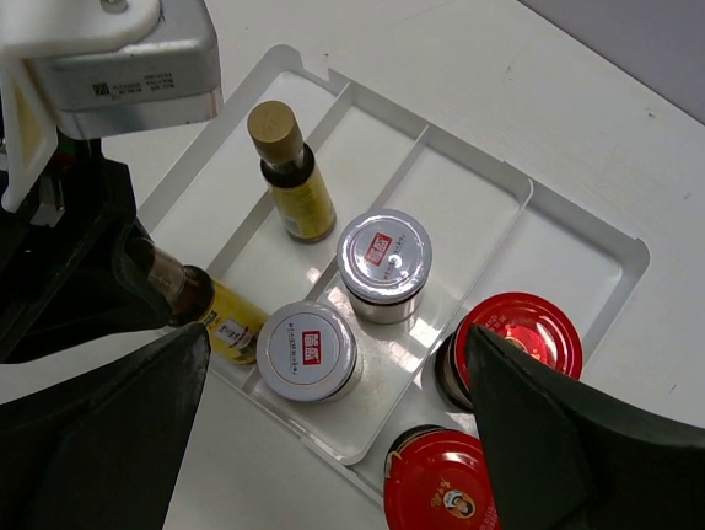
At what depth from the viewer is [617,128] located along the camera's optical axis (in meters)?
0.429

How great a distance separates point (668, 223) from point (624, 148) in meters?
0.076

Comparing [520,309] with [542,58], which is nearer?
[520,309]

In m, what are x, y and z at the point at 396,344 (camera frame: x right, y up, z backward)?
(0.035, -0.064, -0.385)

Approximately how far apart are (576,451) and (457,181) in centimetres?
36.5

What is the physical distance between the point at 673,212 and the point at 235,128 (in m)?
0.395

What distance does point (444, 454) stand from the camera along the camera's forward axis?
0.236m

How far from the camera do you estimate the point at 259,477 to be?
368 millimetres

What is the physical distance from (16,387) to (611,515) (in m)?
0.467

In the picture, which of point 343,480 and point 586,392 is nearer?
point 586,392

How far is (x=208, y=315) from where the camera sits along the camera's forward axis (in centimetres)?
27.6

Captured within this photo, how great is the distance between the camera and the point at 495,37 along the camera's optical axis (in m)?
0.464

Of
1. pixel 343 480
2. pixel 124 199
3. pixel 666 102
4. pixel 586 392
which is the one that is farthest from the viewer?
pixel 666 102

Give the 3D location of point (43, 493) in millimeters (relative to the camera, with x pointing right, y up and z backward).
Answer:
(-47, -35, -71)

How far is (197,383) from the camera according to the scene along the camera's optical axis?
140 mm

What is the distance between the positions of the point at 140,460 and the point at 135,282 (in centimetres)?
11.0

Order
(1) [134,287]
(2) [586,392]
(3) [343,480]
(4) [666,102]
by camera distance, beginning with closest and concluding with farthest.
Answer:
(2) [586,392], (1) [134,287], (3) [343,480], (4) [666,102]

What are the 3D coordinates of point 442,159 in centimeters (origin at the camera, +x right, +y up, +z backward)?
(8.0, 9.3, -42.8)

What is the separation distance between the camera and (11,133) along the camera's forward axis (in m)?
0.119

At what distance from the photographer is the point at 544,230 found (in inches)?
15.96

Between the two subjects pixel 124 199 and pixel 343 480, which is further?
pixel 343 480

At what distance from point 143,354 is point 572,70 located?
0.466 meters

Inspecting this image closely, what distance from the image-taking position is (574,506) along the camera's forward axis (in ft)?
0.251
